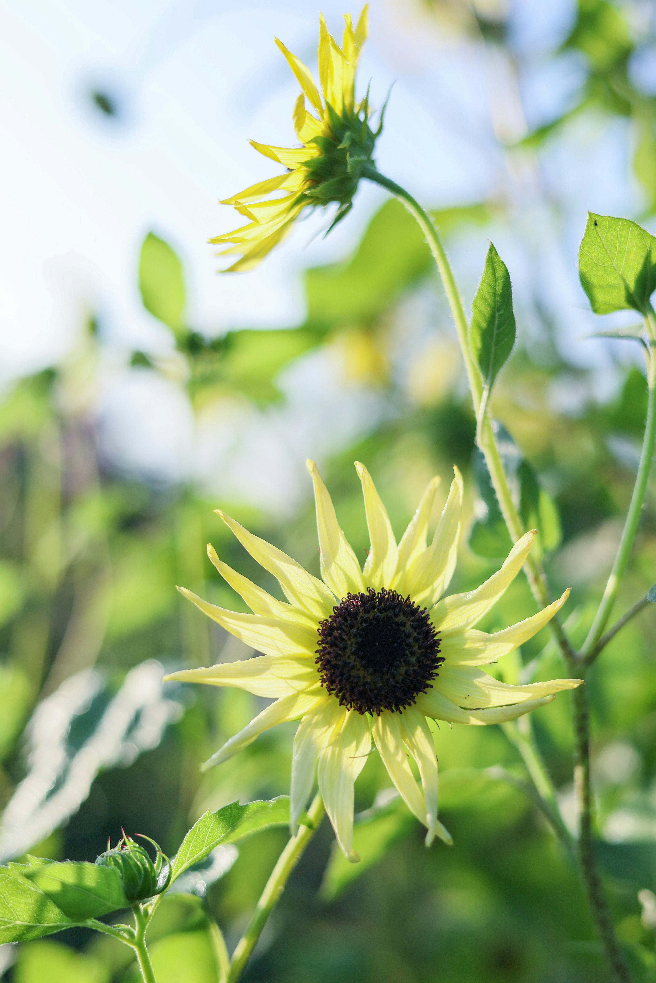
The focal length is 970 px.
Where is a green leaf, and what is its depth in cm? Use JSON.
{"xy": [493, 319], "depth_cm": 23.7}
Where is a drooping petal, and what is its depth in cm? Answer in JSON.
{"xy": [257, 675], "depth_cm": 24.3}
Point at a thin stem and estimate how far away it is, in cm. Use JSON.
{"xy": [476, 396], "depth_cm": 24.6}
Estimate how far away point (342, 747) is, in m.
0.246
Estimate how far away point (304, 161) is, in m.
0.264
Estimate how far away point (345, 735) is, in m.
0.250
